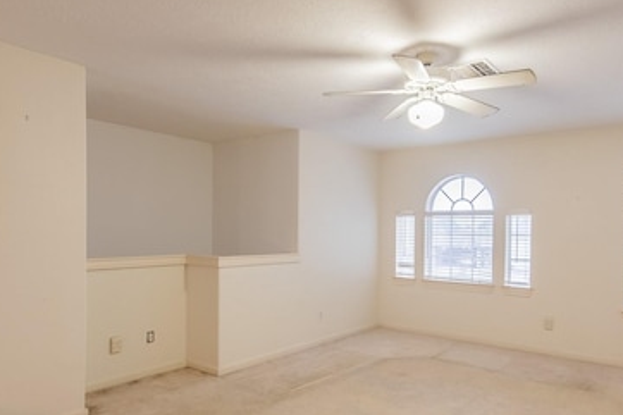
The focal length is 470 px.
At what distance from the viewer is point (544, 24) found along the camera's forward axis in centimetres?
238

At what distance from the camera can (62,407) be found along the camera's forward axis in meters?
3.25

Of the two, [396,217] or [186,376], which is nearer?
[186,376]

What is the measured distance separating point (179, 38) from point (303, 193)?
8.41ft

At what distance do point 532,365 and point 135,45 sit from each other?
4290mm

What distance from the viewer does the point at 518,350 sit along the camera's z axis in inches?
192

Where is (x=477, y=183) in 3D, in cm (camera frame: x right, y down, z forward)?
(200, -28, 543)

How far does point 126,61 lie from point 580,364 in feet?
15.6

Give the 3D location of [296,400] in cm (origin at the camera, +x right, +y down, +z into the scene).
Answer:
(-10, 151, 358)

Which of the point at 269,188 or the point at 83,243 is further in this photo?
the point at 269,188

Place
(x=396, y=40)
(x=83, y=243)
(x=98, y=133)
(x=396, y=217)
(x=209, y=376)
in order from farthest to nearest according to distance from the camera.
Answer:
(x=396, y=217), (x=98, y=133), (x=209, y=376), (x=83, y=243), (x=396, y=40)

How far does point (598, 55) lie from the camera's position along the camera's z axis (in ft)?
8.98

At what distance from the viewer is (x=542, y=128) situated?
4651 mm

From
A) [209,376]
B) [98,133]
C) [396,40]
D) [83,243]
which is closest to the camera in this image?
[396,40]

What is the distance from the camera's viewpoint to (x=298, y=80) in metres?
3.47

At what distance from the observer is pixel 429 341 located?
209 inches

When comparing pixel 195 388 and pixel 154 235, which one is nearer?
pixel 195 388

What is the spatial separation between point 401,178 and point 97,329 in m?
3.85

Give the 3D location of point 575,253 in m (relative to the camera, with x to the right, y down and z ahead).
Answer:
(2.77, 0.49, 4.59)

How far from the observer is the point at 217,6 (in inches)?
95.1

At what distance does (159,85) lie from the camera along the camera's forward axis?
379 centimetres

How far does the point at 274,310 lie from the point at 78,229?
2.09 m

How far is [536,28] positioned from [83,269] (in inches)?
127
